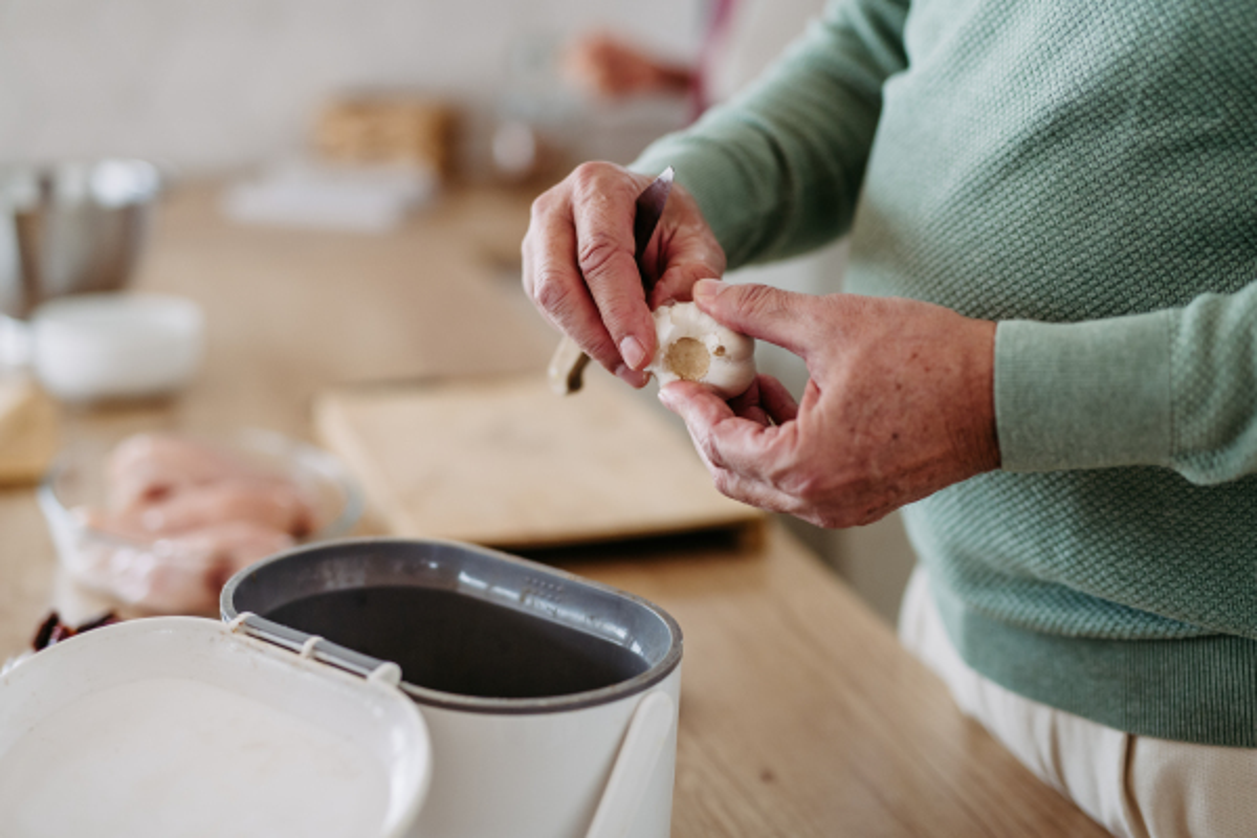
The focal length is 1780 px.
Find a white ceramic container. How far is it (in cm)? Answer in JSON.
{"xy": [116, 344], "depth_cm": 141.5}
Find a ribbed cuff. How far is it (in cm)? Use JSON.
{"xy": [1084, 392], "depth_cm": 77.6}
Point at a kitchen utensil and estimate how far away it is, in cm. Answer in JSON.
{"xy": [524, 464], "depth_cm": 128.0}
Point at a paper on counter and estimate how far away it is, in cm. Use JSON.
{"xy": [332, 195], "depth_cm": 223.5}
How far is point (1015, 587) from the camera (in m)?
0.942
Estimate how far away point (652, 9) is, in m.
2.686
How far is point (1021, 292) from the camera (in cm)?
89.1
